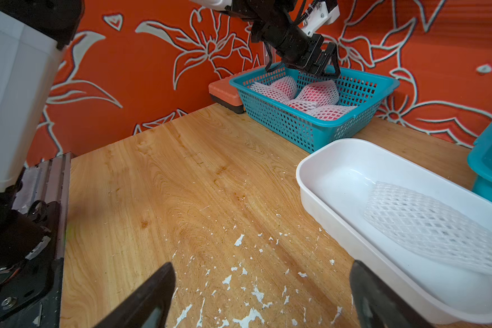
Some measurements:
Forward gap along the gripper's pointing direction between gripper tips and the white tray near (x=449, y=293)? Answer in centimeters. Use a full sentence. Along the tool axis, the white tray near (x=449, y=293) sits beyond the tool tip by 7.6 centimeters.
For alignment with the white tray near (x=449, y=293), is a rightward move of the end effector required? yes
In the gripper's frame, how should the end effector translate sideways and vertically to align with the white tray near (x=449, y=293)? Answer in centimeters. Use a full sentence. The alignment correction needed for the white tray near (x=449, y=293) in the gripper frame is 22.1 centimeters to the right and 14.2 centimeters down.
